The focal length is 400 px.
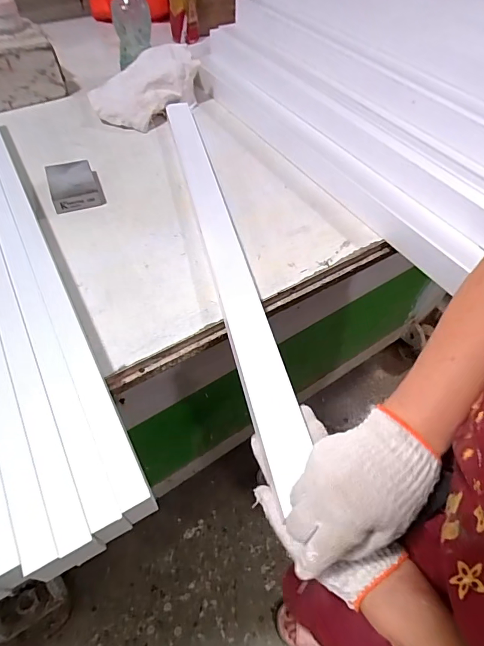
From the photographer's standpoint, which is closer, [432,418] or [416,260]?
[432,418]

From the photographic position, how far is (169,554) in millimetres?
1095

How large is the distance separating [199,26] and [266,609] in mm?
1592

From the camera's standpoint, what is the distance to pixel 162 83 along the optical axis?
0.809 metres

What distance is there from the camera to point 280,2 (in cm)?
88.1

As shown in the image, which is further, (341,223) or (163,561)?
(163,561)

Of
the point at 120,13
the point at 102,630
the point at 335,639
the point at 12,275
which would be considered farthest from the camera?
the point at 102,630

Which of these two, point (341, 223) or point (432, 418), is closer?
point (432, 418)

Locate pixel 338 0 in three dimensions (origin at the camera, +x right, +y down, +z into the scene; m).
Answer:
(0.226, -0.757, 0.930)

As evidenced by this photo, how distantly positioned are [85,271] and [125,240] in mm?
85

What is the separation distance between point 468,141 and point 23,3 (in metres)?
1.537

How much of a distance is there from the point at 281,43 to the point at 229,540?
1.255 meters

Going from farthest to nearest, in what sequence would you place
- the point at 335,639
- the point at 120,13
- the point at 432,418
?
the point at 120,13
the point at 335,639
the point at 432,418

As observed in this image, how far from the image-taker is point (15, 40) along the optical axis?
2.814ft

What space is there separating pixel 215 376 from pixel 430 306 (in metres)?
0.892

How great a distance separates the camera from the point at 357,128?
642 mm

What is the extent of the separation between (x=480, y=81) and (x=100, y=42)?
1043 mm

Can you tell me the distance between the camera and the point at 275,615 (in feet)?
3.322

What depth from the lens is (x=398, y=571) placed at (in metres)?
0.318

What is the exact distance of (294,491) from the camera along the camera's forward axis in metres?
0.327

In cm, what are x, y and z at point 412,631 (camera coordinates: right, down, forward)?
(12.3, 22.3, 28.6)

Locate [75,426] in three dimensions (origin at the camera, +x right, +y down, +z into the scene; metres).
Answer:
(-0.157, 0.098, 0.374)

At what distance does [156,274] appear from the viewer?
554 millimetres
